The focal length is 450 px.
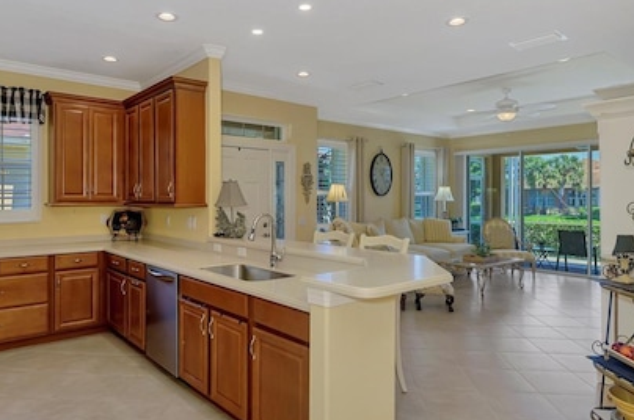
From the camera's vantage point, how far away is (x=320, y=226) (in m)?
6.93

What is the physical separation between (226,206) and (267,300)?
5.49ft

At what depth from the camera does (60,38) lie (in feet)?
11.6

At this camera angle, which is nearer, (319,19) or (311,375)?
(311,375)

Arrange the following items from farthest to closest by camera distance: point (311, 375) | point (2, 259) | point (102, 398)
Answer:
1. point (2, 259)
2. point (102, 398)
3. point (311, 375)

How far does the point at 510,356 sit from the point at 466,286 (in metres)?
3.20

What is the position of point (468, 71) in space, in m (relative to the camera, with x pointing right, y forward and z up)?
(1.53, 4.72, 1.42)

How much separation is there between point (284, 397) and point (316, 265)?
0.97 meters

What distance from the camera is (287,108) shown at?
19.7 feet

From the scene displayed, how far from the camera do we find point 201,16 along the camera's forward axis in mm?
3177

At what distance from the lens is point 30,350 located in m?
3.88

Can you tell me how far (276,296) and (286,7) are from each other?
199cm

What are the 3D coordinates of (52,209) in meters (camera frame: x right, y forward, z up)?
(-2.74, 4.51, 0.01)

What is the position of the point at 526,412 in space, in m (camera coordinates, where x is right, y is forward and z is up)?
(1.33, 2.99, -1.30)

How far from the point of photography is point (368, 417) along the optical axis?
2.15m

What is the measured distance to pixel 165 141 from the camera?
13.1 ft

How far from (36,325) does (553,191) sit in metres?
8.37

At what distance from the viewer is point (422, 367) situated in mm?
3732

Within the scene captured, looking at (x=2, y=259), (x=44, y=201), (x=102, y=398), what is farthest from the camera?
(x=44, y=201)

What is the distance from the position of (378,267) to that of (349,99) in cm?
389

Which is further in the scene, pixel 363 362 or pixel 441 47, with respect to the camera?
pixel 441 47

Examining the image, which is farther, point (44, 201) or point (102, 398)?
point (44, 201)

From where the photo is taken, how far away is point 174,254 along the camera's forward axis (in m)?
3.78
